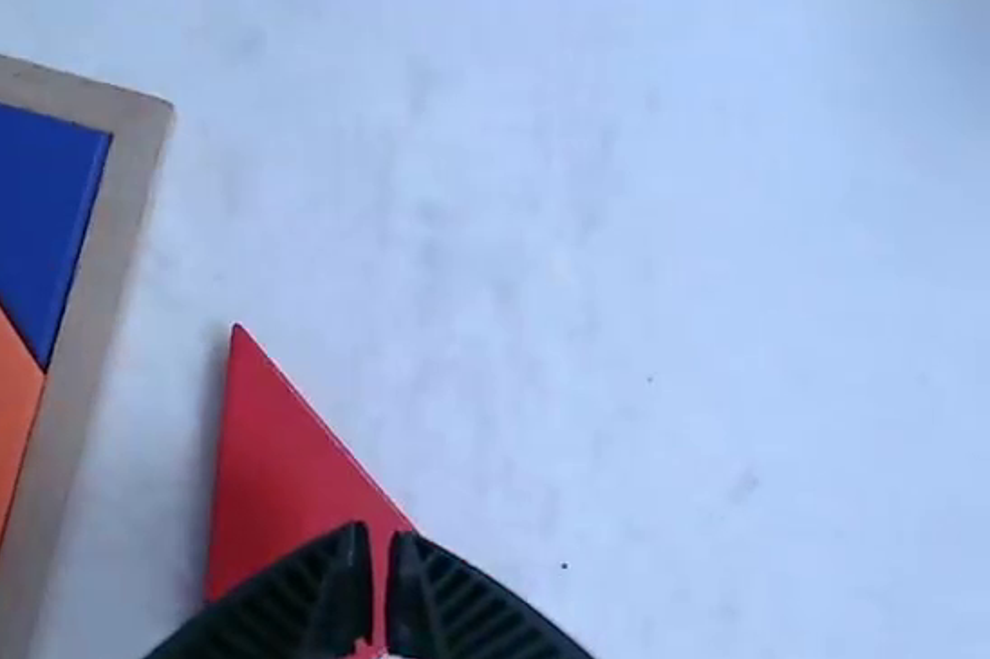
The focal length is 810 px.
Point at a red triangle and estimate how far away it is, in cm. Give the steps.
Pixel: (289, 482)
Edges: (209, 577), (351, 455)
Size in pixels = √((351 - 209)² + (577 - 455)²) = 187 px
True size ≈ 3.6 cm
Depth = focal length · true size / size in pixels = 810 · 3.6 / 187 = 15.6 cm
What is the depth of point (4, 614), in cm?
14.4
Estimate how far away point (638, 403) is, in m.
0.18
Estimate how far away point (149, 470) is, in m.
0.16
